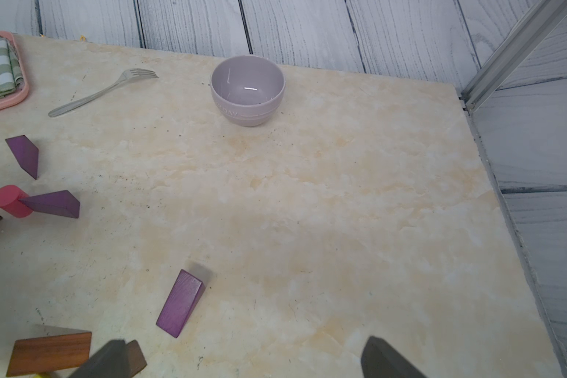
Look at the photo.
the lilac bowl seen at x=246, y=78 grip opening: 11.2cm
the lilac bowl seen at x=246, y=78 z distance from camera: 40.7cm
